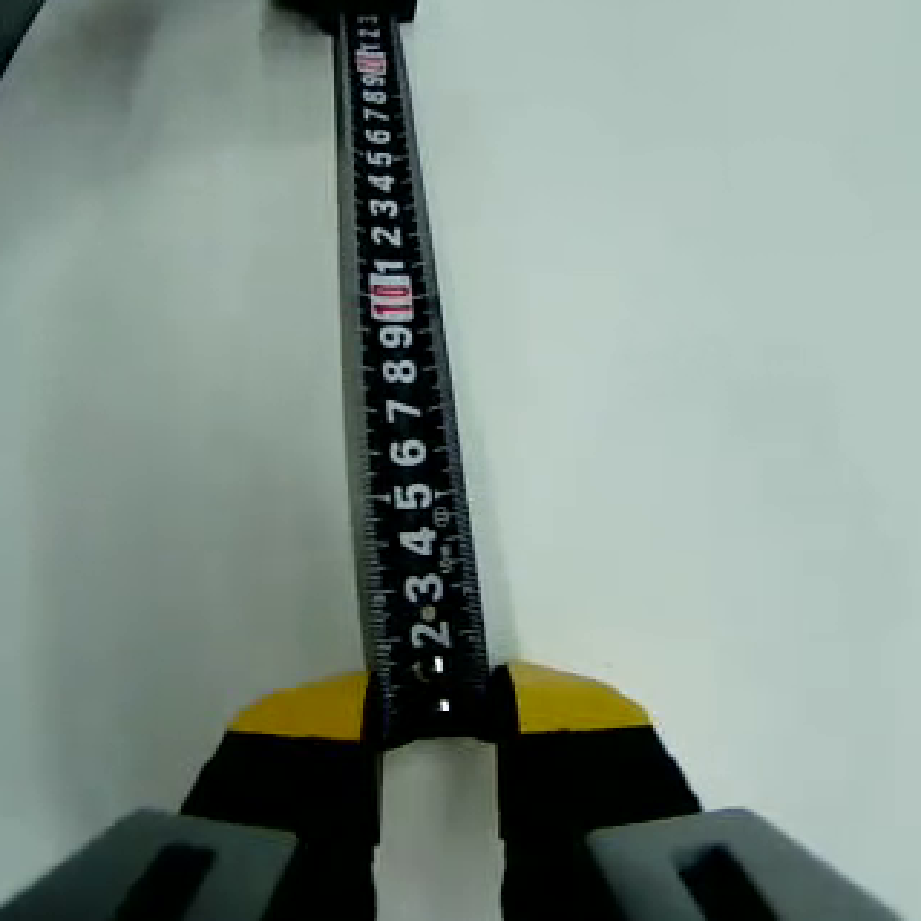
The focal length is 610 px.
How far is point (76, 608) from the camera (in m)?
0.13
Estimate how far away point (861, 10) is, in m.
0.23
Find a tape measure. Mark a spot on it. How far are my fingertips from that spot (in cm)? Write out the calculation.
Where the fingertips would meet: pixel (461, 664), depth: about 12.5 cm
Tape measure: pixel (424, 625), depth: about 11.4 cm
Ahead = object depth - fingertip depth = 11.4 - 12.5 = -1.1 cm
Right of the fingertips: about -0.8 cm
Down from the fingertips: about -1.4 cm
Total distance = sqrt(ahead^2 + right^2 + down^2) = sqrt((-1.1)^2 + (-0.8)^2 + (-1.4)^2) = 2.0 cm
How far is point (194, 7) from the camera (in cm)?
23.3
